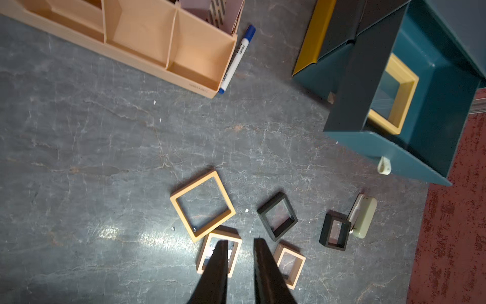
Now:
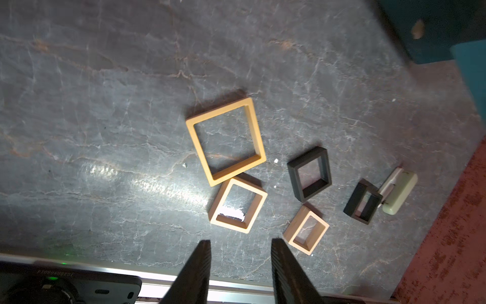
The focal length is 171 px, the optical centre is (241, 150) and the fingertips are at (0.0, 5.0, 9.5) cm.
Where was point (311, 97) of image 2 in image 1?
[265, 157]
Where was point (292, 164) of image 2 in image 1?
[260, 210]
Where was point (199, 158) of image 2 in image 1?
[183, 222]
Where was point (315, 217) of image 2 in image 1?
[290, 253]
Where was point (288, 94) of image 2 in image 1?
[246, 159]
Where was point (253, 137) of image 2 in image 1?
[223, 197]
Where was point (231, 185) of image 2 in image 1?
[210, 239]
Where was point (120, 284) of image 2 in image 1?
out of view
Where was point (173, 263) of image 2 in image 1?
out of view
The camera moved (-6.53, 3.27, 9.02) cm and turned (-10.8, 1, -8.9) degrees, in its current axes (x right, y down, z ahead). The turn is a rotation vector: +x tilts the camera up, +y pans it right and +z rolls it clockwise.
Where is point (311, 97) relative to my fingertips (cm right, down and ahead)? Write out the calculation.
Same point in image 1: (265, 157)
Lens distortion: small
Without the rotation = (265, 157) rotated by (10.8, -1, 8.9) degrees = (263, 128)
Parallax in x = 263 − 311 = -48 px
Pixels from centre = 263 − 241 = 22 px
Depth = (focal length × move right − pixels from centre × move ahead) / parallax = (171 × (-6.53) − 22 × 9.02) / (-48) = (-1116.63 − 198.44) / (-48) = -1315.07 / (-48) = 27.4 cm
Right of the camera ≈ 11.3 cm
Down from the camera ≈ -8.0 cm
Offset = (right, down, depth) − fingertips = (11.3, -8.0, 27.4) − (0.0, 5.0, 9.5) = (11.3, -13.0, 17.9) cm
Would the fingertips close on that exact spot? no
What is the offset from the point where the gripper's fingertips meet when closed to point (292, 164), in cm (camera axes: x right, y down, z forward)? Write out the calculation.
Same point in image 1: (260, 210)
Lens distortion: small
Without the rotation = (260, 210) rotated by (10.8, -1, 8.9) degrees = (250, 178)
Parallax in x = 250 − 292 = -42 px
Pixels from centre = 250 − 241 = 9 px
Depth = (focal length × move right − pixels from centre × move ahead) / parallax = (171 × (-6.53) − 9 × 9.02) / (-42) = (-1116.63 − 81.18) / (-42) = -1197.81 / (-42) = 28.5 cm
Right of the camera ≈ 8.6 cm
Down from the camera ≈ 2.1 cm
Offset = (right, down, depth) − fingertips = (8.6, 2.1, 28.5) − (0.0, 5.0, 9.5) = (8.6, -2.9, 19.0) cm
Would the fingertips close on that exact spot? no
